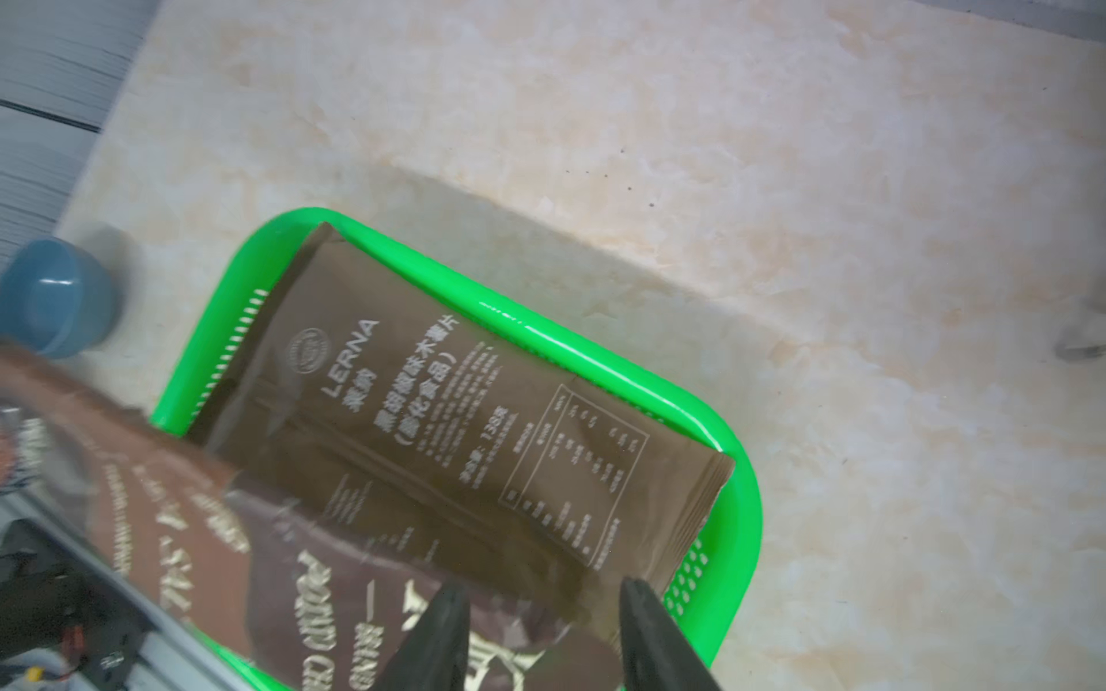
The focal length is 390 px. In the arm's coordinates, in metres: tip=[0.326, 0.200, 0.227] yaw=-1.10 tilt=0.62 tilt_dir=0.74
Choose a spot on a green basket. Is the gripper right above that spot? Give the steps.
Green basket: at (708, 586)
Spot straight below the gripper: (586, 499)
Error right in the image ≈ 0.063 m
Error up in the image ≈ -0.041 m
Image right, in the arm's axes = (cos(yaw), sin(yaw)) = (cos(-1.10), sin(-1.10)) = (0.454, -0.891)
Image up, in the arm's axes = (-sin(yaw), cos(yaw)) = (0.891, 0.454)
Move = error right × image right + error up × image up = 0.063 × (0.454, -0.891) + (-0.041) × (0.891, 0.454) = (-0.008, -0.075) m
Goal = tip + move = (0.326, 0.200) + (-0.008, -0.075) = (0.318, 0.125) m
Length of the move = √((-0.008)² + (-0.075)²) = 0.075 m
Lined up (within 0.02 m)? 0.075 ≥ 0.02, so no
